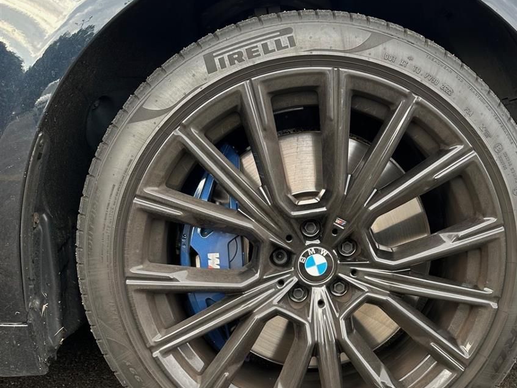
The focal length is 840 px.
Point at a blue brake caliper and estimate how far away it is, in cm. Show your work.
Pixel: (212, 249)
Edge pixels: (213, 346), (225, 144)
Apparent size = √((225 − 213)² + (346 − 144)²) = 202 px
Physical size ≈ 31.3 cm
Distance from the camera = focal length × physical size ÷ apparent size = 840 × 31.3 ÷ 202 = 130.2 cm
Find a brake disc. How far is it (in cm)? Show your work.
Pixel: (301, 188)
Edge pixels: (188, 295), (418, 200)
Apparent size = √((418 − 188)² + (295 − 200)²) = 249 px
Physical size ≈ 39.6 cm
Distance from the camera = focal length × physical size ÷ apparent size = 840 × 39.6 ÷ 249 = 133.6 cm
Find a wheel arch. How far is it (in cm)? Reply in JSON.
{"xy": [175, 31], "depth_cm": 136.3}
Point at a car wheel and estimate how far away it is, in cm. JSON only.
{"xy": [311, 242], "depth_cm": 123.3}
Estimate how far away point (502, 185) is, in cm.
122.8
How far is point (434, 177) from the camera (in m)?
1.229
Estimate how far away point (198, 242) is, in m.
1.303
